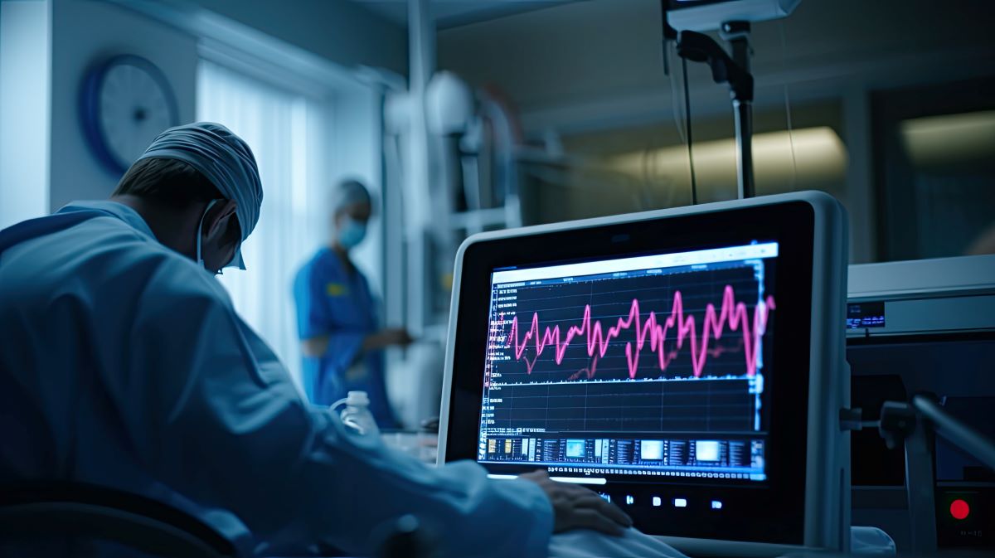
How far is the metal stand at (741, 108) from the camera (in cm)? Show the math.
Endpoints: (734, 21), (743, 198)
Physical span: about 25.8 cm
Apparent span = sqrt((743 - 734)^2 + (198 - 21)^2) = 177 px
Focal length: about 870 px
Depth = focal length * physical span / apparent span = 870 * 25.8 / 177 = 126.8 cm
